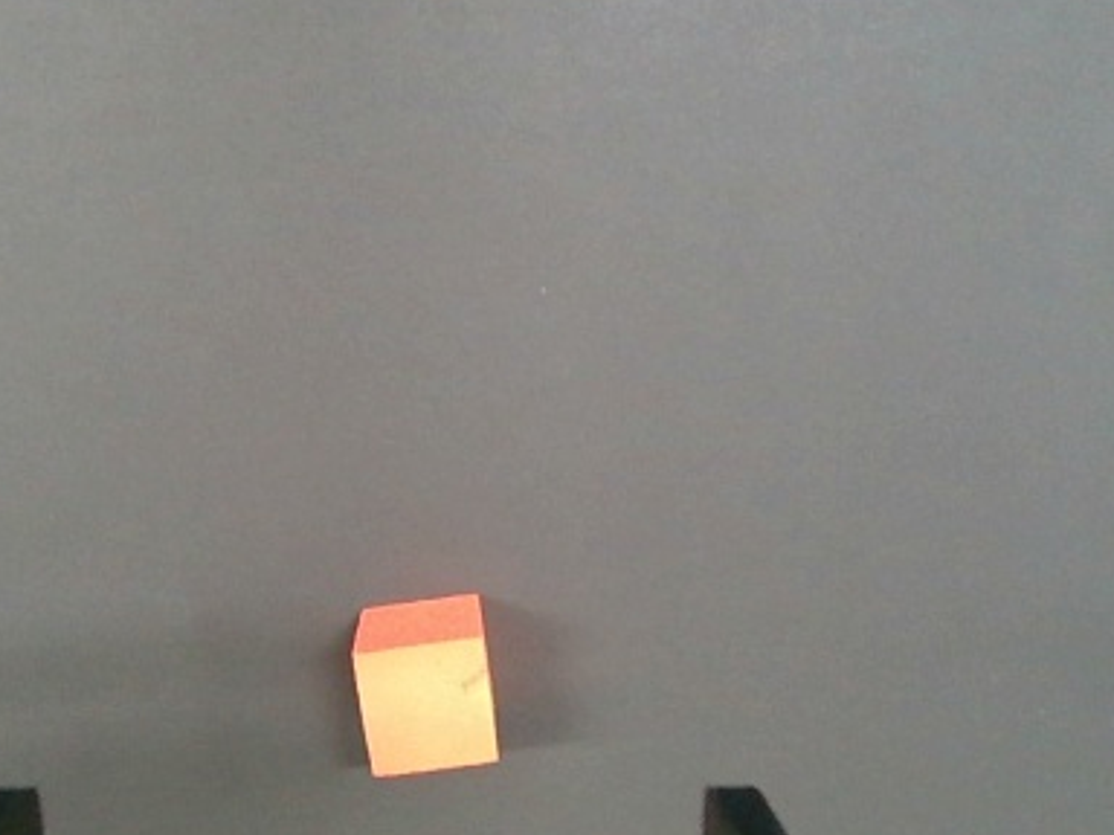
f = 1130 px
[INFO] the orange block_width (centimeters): 6.1
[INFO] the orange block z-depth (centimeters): 52.0
